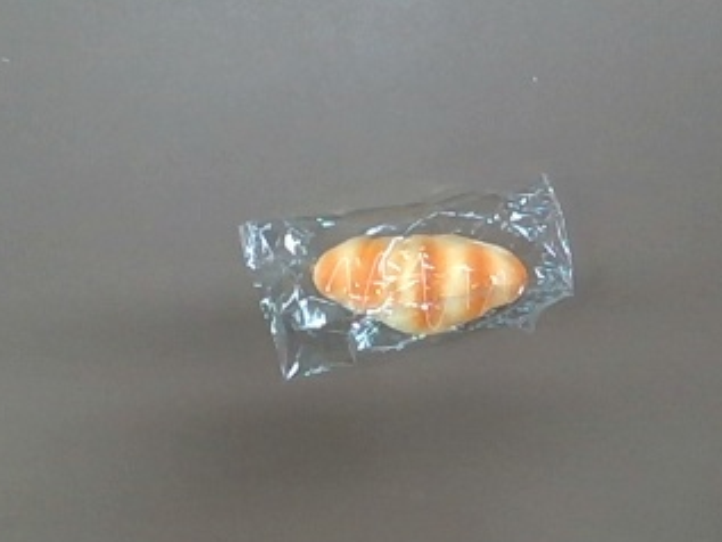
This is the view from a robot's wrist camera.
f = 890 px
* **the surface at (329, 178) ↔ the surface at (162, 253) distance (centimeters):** 12
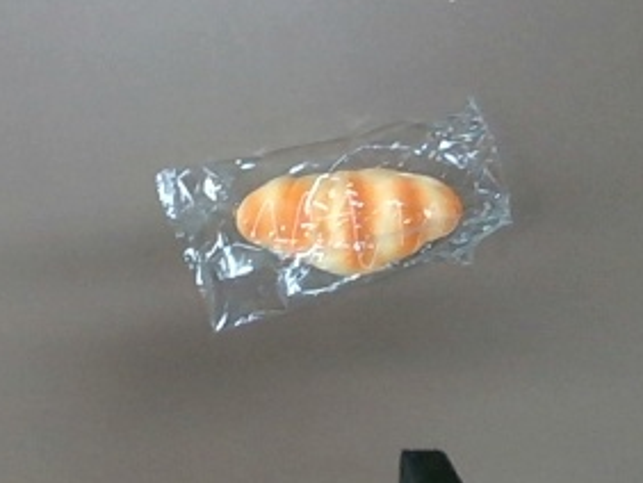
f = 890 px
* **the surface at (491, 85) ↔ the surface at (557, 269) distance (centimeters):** 12
